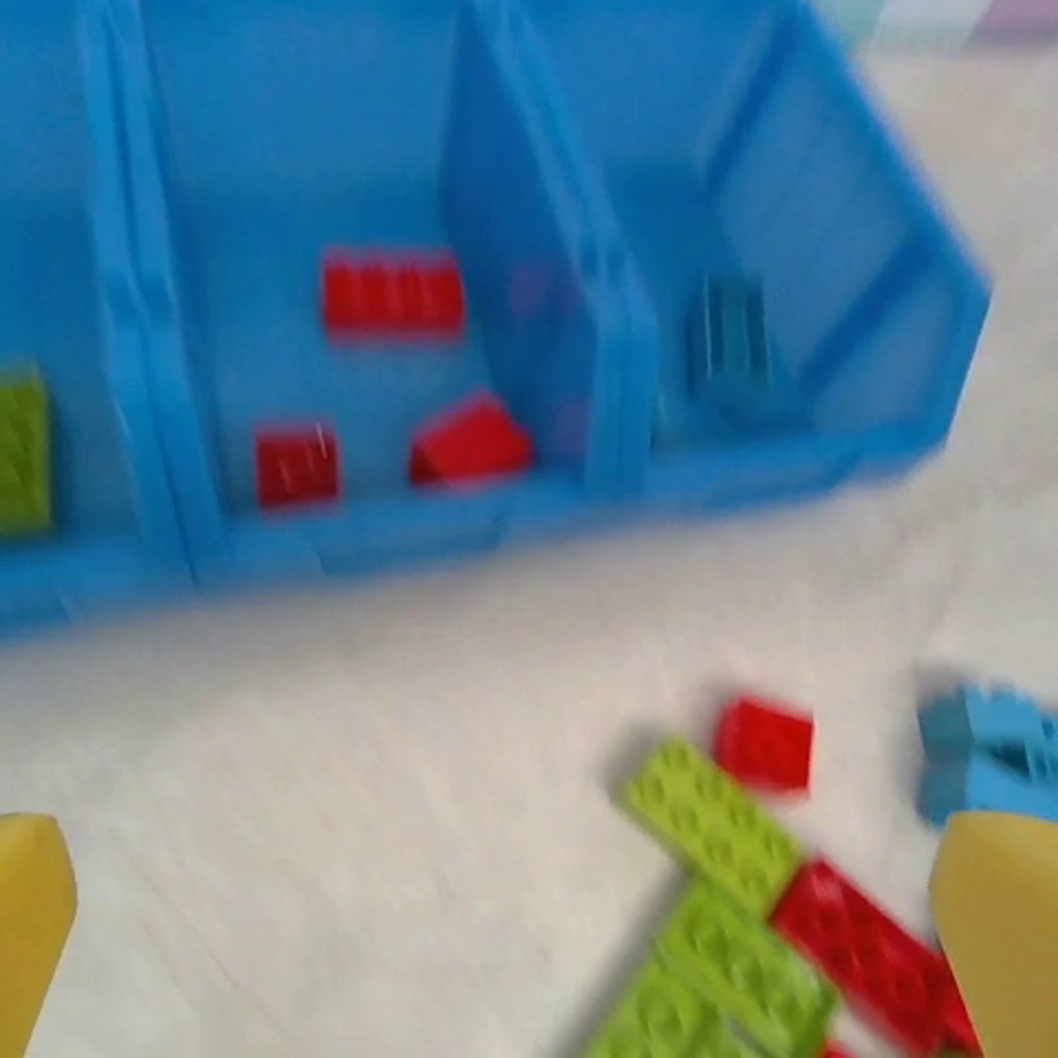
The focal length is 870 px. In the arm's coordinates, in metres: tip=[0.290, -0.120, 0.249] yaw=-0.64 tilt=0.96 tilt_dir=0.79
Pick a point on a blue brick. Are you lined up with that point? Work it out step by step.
Blue brick: pixel (732, 333)
Going straight down, the gripper lands at: (371, 952)
Offset right in the image ~ 0.154 m
Offset up in the image ~ 0.264 m
Image right, in the arm's axes = (cos(yaw), sin(yaw)) = (cos(-0.64), sin(-0.64)) = (0.802, -0.597)
Image up, in the arm's axes = (-sin(yaw), cos(yaw)) = (0.597, 0.802)
Move = offset right * image right + offset up * image up = 0.154 * (0.802, -0.597) + 0.264 * (0.597, 0.802) = (0.281, 0.120) m
Goal = tip + move = (0.290, -0.120) + (0.281, 0.120) = (0.571, 0.000) m
Length of the move = sqrt(0.281**2 + 0.120**2) = 0.306 m
Lined up (within 0.02 m)? 0.306 >= 0.02, so no
